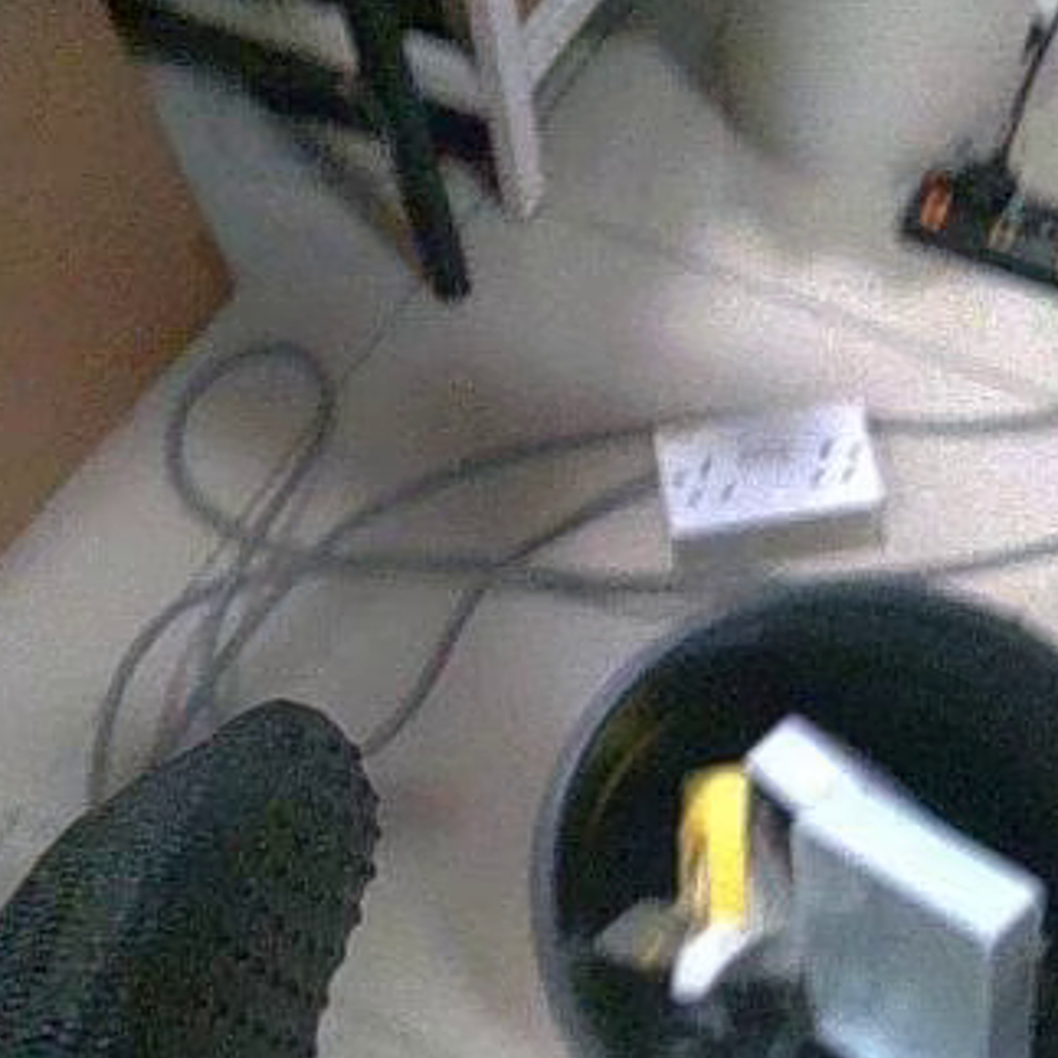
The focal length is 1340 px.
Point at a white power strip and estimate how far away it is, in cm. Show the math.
Location: (758, 486)
Edges: (662, 499), (880, 470)
Span in pixels = sqrt((880 - 662)**2 + (499 - 470)**2) = 220 px
Real span ~ 13.0 cm
Depth = focal length * real span / span in pixels = 1340 * 13.0 / 220 = 79.2 cm
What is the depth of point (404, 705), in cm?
78.5
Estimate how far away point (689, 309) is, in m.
0.893
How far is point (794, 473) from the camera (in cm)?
79.5
